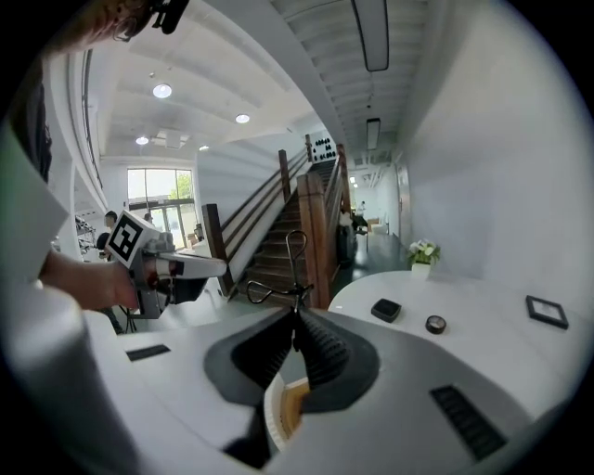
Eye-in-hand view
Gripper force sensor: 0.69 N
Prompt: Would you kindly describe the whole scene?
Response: This is a wide, fisheye view of a bright indoor space with white walls and a dark staircase with wooden posts and railings. A gripper in the foreground holds a wire object with looped ends, and a white table to the right has a potted plant and a few small dark items on it. On the left, a person's hand is holding a device with a black-and-white square pattern on it.

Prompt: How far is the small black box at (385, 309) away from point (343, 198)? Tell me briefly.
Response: It comes to 2.60 meters.

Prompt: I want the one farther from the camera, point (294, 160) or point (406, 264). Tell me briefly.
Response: Point (294, 160) is deeper.

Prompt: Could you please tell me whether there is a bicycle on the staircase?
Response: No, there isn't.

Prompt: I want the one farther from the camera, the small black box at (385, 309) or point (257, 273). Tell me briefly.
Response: It would be point (257, 273).

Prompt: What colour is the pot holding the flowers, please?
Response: The flower pot is white.

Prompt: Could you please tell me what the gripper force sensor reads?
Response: The gripper force sensor reads 0.69 N.

